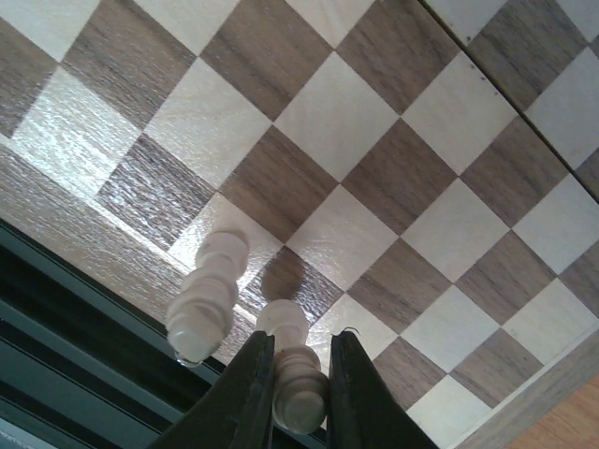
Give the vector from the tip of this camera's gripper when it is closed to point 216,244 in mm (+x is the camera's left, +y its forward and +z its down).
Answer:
(29, 29, -27)

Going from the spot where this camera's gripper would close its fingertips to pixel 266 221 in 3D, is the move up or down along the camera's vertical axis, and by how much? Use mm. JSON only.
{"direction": "up", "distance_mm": 35}

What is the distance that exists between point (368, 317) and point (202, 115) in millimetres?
97

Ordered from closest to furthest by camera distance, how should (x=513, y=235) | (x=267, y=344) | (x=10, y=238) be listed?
(x=267, y=344)
(x=513, y=235)
(x=10, y=238)

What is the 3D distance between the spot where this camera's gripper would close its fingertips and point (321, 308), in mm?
48

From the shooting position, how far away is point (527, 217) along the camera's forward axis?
5.36 inches

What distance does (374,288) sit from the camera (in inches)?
5.58

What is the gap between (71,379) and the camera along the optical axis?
0.18 metres

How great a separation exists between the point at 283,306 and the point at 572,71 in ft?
0.41

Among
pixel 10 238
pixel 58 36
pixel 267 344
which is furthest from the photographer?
pixel 10 238

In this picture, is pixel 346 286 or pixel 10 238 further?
pixel 10 238

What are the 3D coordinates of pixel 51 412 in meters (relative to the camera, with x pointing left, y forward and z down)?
(0.123, 0.180, 0.093)

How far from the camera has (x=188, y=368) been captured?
187 mm

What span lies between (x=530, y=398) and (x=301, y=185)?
14.2 centimetres

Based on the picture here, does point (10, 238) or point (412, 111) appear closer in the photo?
point (412, 111)

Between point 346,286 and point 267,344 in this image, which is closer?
point 267,344

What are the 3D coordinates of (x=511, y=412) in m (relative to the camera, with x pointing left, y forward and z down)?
(-0.096, 0.165, 0.086)

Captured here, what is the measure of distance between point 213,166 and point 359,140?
1.98 inches

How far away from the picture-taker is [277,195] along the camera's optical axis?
129 millimetres

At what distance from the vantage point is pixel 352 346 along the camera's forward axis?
7.9 cm

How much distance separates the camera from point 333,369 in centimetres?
7.2

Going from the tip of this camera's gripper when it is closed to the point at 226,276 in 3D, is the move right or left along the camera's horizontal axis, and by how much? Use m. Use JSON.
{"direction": "left", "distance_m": 0.022}

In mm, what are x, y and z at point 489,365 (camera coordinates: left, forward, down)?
(-81, 156, 61)

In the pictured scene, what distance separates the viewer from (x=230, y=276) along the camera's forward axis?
11.0cm

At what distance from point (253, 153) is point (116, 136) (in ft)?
0.15

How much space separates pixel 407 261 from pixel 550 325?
7.1 centimetres

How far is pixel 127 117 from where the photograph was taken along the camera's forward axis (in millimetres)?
118
